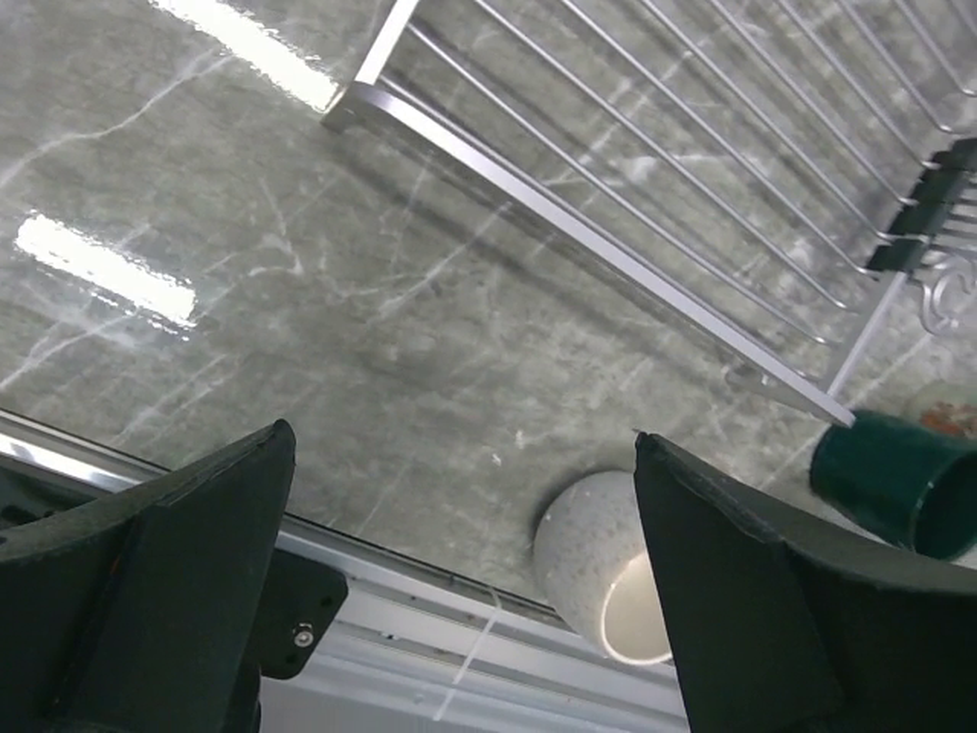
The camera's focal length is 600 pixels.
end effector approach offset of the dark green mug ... 11.8 cm.
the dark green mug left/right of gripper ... Right.
